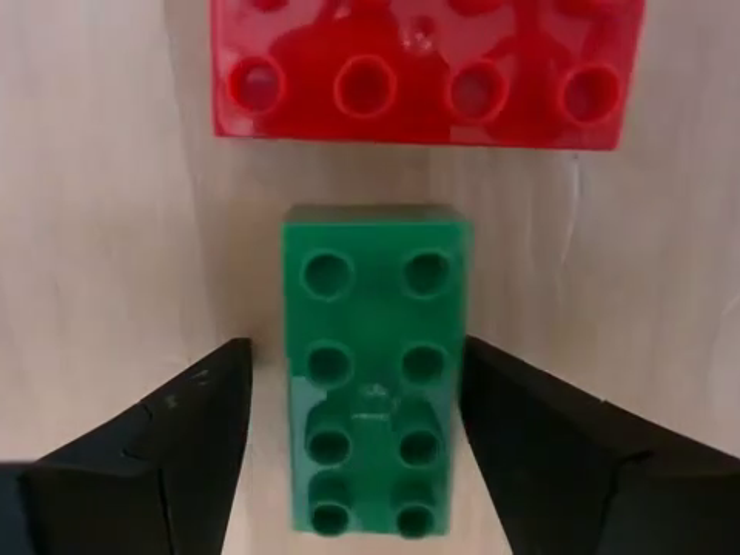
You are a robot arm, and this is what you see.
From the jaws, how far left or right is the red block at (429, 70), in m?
right by 0.007
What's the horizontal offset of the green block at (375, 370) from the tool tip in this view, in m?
right by 0.002
